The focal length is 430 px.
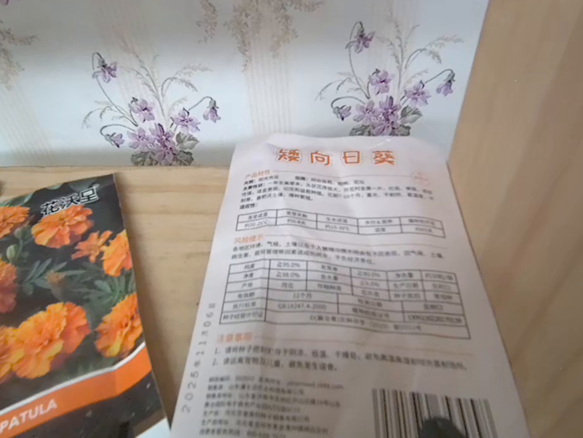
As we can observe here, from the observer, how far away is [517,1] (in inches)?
5.47

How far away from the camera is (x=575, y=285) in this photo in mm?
109

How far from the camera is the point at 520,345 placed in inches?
5.49

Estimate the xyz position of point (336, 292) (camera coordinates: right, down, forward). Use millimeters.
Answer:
(18, 27, 173)

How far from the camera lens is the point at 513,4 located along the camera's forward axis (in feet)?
0.464

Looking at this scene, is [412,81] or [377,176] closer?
[377,176]

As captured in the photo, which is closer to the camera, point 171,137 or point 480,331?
point 480,331

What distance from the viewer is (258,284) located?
0.176m

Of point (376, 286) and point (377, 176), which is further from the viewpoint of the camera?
point (377, 176)

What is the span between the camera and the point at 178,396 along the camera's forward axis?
15.0 cm

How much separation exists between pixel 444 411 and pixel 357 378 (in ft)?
0.093

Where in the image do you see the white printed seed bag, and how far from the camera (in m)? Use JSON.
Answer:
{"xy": [333, 281], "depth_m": 0.176}

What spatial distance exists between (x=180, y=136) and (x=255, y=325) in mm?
285

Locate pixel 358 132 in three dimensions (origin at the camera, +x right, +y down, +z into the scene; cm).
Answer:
(6.7, -8.2, 43.3)

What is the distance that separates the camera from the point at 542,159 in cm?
12.5

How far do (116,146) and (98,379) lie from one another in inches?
11.79

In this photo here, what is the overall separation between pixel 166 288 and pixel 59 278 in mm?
48

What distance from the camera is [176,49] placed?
353 millimetres
